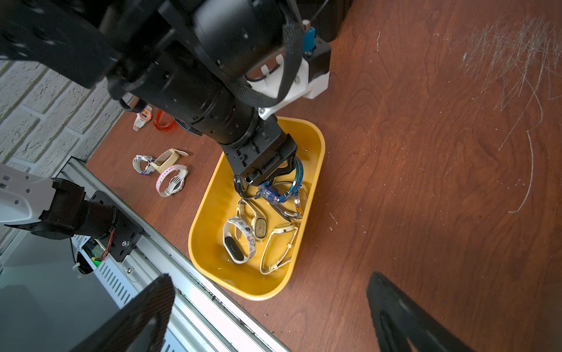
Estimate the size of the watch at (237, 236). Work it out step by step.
Real size ~ 6.9 cm
Endpoints: (233, 217), (243, 263)
Size in pixels = sqrt((243 - 233)**2 + (263 - 217)**2) = 47 px
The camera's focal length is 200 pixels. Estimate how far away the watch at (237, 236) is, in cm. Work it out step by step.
Distance = focal length * real size / size in pixels = 200 * 6.9 / 47 = 29.4 cm
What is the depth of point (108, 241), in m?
0.403
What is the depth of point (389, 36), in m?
0.403
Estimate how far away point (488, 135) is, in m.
0.287
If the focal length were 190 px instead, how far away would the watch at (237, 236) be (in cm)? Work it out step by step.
Distance = focal length * real size / size in pixels = 190 * 6.9 / 47 = 27.9 cm
